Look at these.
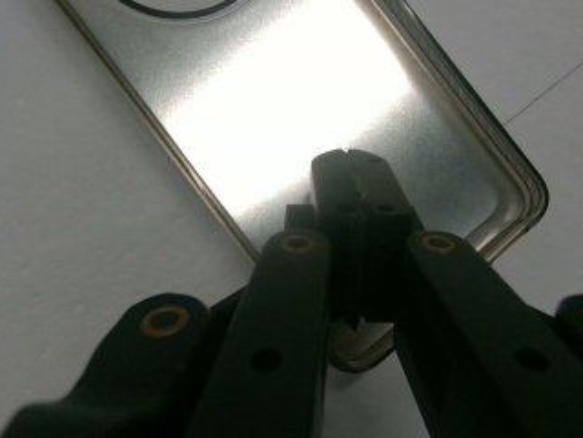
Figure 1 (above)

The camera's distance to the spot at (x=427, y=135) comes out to 4.6 in.
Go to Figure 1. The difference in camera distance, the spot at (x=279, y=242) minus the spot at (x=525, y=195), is -1.4 in.
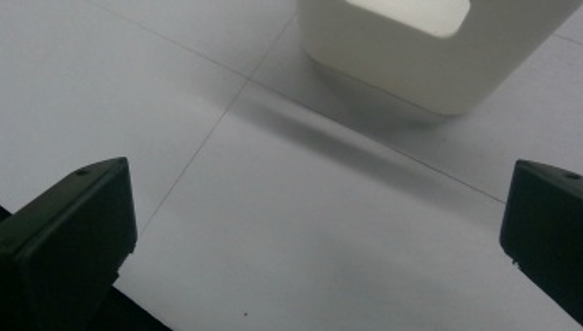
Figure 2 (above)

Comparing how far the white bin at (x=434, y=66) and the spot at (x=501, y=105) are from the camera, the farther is the spot at (x=501, y=105).
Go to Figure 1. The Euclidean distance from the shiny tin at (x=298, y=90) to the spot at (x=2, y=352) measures 4.0 in.
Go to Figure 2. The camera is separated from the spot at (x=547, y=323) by 5.8 in.
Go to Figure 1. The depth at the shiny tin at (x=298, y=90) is 4.5 in.
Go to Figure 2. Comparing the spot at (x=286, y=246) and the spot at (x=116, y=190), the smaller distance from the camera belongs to the spot at (x=116, y=190).
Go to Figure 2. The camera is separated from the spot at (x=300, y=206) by 6.4 in.
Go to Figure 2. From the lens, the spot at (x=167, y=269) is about 6.1 in away.
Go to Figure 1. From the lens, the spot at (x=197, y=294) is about 4.1 in away.
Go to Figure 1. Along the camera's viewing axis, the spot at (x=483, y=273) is 2.6 in out.
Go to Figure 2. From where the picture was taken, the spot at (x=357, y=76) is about 6.9 in away.
